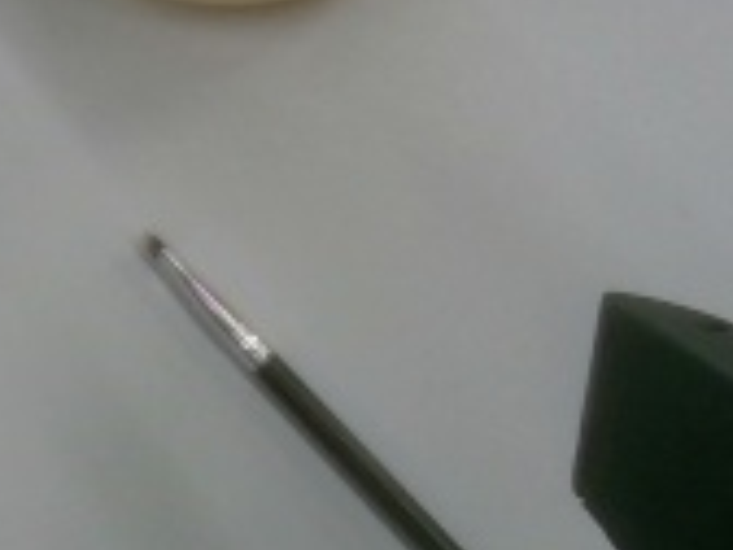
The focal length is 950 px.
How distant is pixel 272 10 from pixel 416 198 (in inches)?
2.26

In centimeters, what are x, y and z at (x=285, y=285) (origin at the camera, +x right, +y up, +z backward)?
(-1.7, -0.2, -19.9)

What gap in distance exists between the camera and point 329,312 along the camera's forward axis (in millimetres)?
200

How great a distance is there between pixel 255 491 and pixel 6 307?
61mm

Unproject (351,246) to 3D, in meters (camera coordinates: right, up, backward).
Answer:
(-0.004, 0.006, -0.208)

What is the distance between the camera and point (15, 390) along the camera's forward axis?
173 mm

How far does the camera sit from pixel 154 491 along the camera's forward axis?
174 mm

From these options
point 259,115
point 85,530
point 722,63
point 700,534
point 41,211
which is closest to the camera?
point 700,534

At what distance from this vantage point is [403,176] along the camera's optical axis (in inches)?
8.61

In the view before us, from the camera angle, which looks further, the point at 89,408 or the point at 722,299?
the point at 722,299

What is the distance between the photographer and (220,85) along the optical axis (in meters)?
0.215

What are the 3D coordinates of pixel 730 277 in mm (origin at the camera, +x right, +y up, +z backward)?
(79, -1, -234)

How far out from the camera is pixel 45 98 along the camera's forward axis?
7.88 inches

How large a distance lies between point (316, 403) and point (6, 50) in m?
0.104

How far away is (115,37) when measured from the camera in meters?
0.212

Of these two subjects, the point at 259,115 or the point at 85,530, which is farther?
the point at 259,115

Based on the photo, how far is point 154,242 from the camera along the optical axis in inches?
7.58

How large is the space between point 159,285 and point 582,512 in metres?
0.095

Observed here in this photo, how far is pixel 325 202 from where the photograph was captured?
0.210 m

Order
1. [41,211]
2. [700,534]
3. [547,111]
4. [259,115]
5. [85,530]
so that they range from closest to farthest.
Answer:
[700,534] < [85,530] < [41,211] < [259,115] < [547,111]

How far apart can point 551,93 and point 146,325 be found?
11.5cm

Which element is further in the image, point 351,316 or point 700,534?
point 351,316

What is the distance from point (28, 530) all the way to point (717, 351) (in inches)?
4.83
